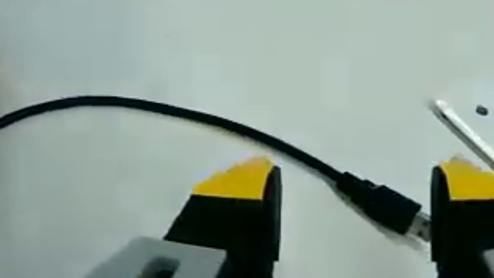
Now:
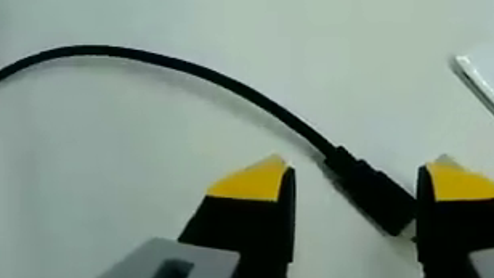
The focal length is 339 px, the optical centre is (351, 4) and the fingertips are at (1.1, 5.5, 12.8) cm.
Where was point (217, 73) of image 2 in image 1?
[215, 116]
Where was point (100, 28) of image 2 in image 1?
[102, 71]
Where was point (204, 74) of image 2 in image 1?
[203, 119]
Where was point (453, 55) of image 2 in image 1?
[431, 99]
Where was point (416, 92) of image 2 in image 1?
[399, 129]
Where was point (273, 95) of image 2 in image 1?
[268, 130]
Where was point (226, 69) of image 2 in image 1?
[223, 113]
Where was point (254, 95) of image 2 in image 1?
[251, 130]
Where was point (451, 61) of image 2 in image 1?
[430, 104]
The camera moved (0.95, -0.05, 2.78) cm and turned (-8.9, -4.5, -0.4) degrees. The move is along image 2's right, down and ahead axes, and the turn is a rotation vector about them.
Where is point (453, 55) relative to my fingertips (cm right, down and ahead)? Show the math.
Same point in image 1: (431, 99)
Lens distortion: too large to triangulate
Estimated depth: about 19.2 cm
Right of the camera: about 6.0 cm
Down from the camera: about 3.0 cm
From the fingertips = (right, down, depth) - fingertips = (6.0, 3.0, 19.2) - (1.1, 5.5, 12.8) = (4.9, -2.5, 6.4) cm
Would closing now pinch that exact spot? no
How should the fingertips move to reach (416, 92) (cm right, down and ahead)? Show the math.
Same point in image 1: (399, 129)
Lens distortion: too large to triangulate
Estimated depth: about 16.6 cm
Right of the camera: about 3.3 cm
Down from the camera: about 4.5 cm
From the fingertips = (right, down, depth) - fingertips = (3.3, 4.5, 16.6) - (1.1, 5.5, 12.8) = (2.2, -1.0, 3.8) cm
Would closing now pinch that exact spot? no
